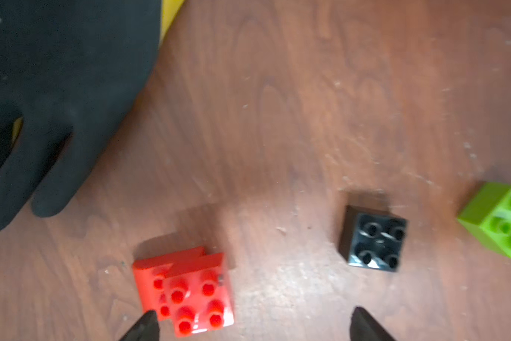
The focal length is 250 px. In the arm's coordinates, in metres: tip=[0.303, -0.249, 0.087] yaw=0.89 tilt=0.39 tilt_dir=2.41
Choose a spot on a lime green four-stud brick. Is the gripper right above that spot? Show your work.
Lime green four-stud brick: at (505, 220)
Spot straight below the gripper: (254, 245)
Offset right in the picture ≈ 0.151 m
Offset up in the picture ≈ 0.020 m
Picture right, in the arm's axes = (cos(yaw), sin(yaw)) = (cos(0.89), sin(0.89)) = (0.629, 0.777)
Picture up, in the arm's axes = (-sin(yaw), cos(yaw)) = (-0.777, 0.629)
Move = offset right × picture right + offset up × picture up = 0.151 × (0.629, 0.777) + 0.020 × (-0.777, 0.629) = (0.079, 0.130) m
Target = tip + move = (0.303, -0.249) + (0.079, 0.130) = (0.382, -0.119) m
Length of the move = √(0.079² + 0.130²) = 0.152 m
Lined up (within 0.02 m)? 0.152 ≥ 0.02, so no
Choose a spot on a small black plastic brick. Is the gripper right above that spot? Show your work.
Small black plastic brick: at (373, 245)
Spot straight below the gripper: (254, 245)
Offset right in the picture ≈ 0.072 m
Offset up in the picture ≈ 0.006 m
Picture right, in the arm's axes = (cos(yaw), sin(yaw)) = (cos(0.89), sin(0.89)) = (0.629, 0.777)
Picture up, in the arm's axes = (-sin(yaw), cos(yaw)) = (-0.777, 0.629)
Move = offset right × picture right + offset up × picture up = 0.072 × (0.629, 0.777) + 0.006 × (-0.777, 0.629) = (0.041, 0.060) m
Target = tip + move = (0.303, -0.249) + (0.041, 0.060) = (0.344, -0.189) m
Length of the move = √(0.041² + 0.060²) = 0.073 m
Lined up (within 0.02 m)? 0.073 ≥ 0.02, so no
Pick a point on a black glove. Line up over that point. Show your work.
Black glove: at (52, 60)
Spot straight below the gripper: (254, 245)
Offset right in the picture ≈ -0.115 m
Offset up in the picture ≈ 0.107 m
Picture right, in the arm's axes = (cos(yaw), sin(yaw)) = (cos(0.89), sin(0.89)) = (0.629, 0.777)
Picture up, in the arm's axes = (-sin(yaw), cos(yaw)) = (-0.777, 0.629)
Move = offset right × picture right + offset up × picture up = -0.115 × (0.629, 0.777) + 0.107 × (-0.777, 0.629) = (-0.155, -0.022) m
Target = tip + move = (0.303, -0.249) + (-0.155, -0.022) = (0.148, -0.271) m
Length of the move = √((-0.155)² + (-0.022)²) = 0.157 m
Already lined up (within 0.02 m)? 0.157 ≥ 0.02, so no
